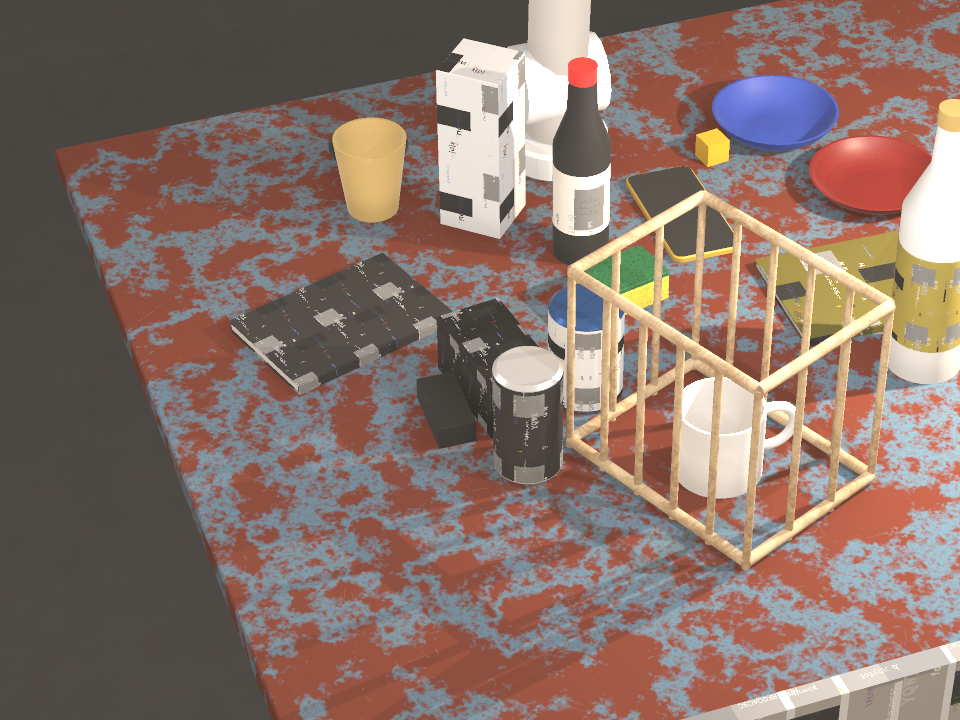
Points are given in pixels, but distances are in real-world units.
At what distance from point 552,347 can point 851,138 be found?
53.9 centimetres

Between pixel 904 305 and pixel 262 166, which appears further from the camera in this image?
pixel 262 166

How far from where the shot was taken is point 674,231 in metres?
2.598

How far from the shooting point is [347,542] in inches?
88.41

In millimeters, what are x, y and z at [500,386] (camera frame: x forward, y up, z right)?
(2237, -24, 19)

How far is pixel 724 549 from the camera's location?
2216 mm

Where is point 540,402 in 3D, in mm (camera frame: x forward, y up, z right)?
(2236, -39, 56)

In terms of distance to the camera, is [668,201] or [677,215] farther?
[668,201]

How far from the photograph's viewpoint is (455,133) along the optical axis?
254.3cm

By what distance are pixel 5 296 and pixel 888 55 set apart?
1.482 metres

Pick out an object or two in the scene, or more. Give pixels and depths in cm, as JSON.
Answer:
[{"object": "block", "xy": [446, 410], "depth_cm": 235.1}, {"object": "book", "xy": [340, 323], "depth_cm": 247.8}]

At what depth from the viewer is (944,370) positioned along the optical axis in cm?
240.1

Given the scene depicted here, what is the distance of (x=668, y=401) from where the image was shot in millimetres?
2394

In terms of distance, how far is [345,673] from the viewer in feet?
6.948

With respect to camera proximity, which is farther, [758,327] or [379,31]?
[379,31]

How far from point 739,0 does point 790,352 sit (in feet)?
6.540

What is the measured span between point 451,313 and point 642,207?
334mm

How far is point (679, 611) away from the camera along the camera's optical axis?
217.0 cm
